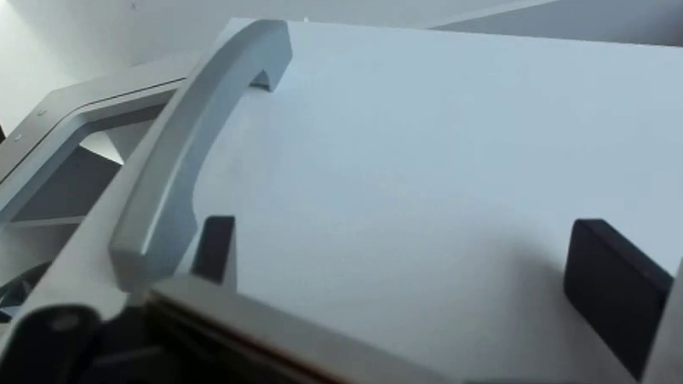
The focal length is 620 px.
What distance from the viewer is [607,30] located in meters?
0.355

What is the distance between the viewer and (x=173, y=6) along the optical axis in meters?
0.498

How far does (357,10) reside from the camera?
460 mm

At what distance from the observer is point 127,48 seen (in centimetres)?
54.2

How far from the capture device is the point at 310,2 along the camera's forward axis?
46.6cm

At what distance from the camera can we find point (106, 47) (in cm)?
54.7

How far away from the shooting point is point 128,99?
1.490 feet

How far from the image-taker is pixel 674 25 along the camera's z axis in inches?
13.56

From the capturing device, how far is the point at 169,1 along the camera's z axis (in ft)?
1.629
